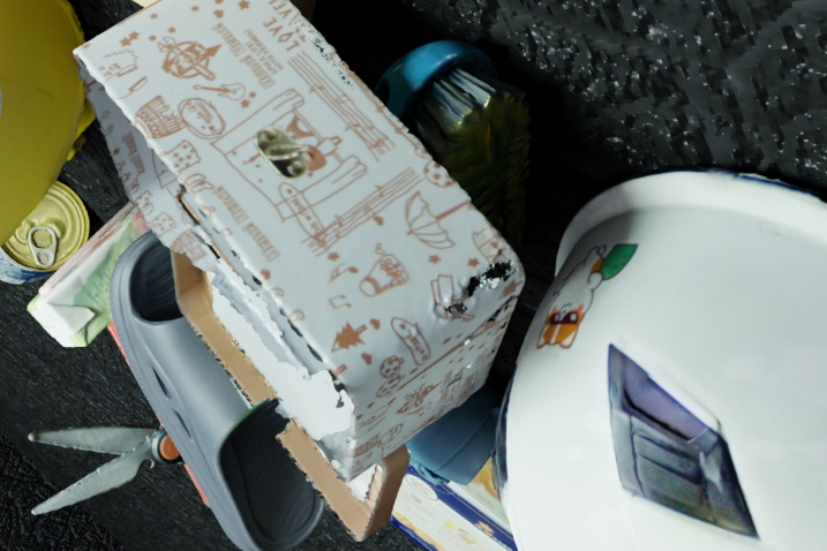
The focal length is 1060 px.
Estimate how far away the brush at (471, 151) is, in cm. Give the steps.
Edges: (379, 79), (521, 239)
Real size across the line of sight: about 9.0 cm
Size in the image = sqrt((521 - 379)^2 + (239 - 79)^2) = 214 px
Distance = focal length * real size / size in the image = 1060 * 9.0 / 214 = 44.6 cm
